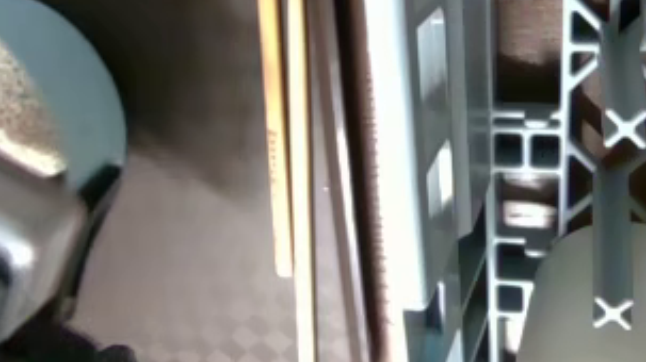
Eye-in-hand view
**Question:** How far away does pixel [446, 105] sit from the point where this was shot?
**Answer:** 19.7 cm

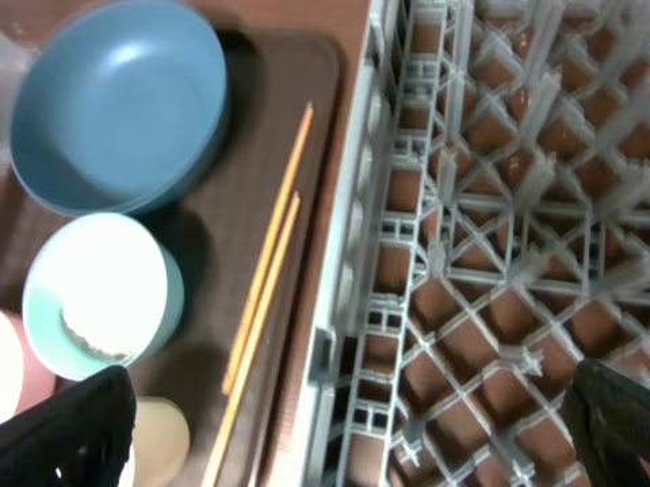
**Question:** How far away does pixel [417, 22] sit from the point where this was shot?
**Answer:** 36.6 cm

